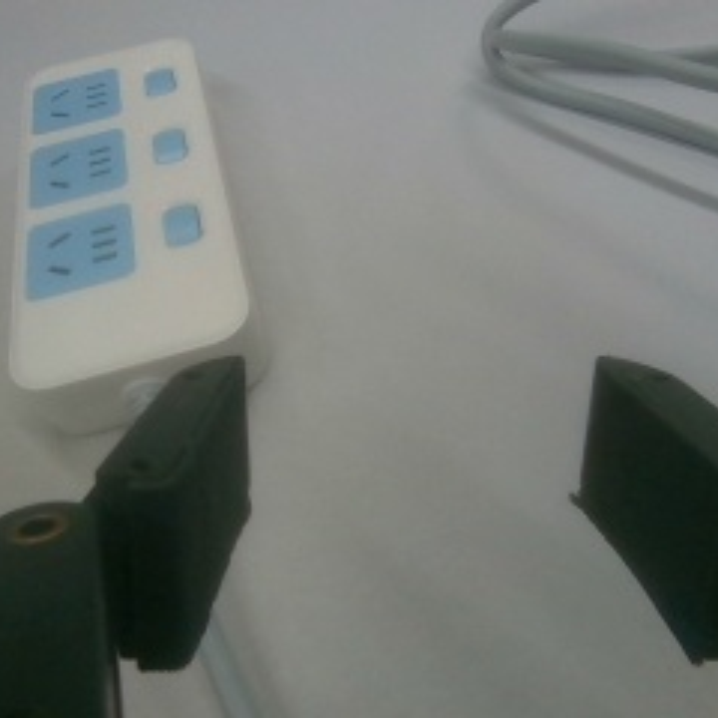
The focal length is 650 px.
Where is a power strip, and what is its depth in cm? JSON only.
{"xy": [136, 306], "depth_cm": 19.1}
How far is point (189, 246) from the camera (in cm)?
20.3
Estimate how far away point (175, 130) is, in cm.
23.5
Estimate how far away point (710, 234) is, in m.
0.23
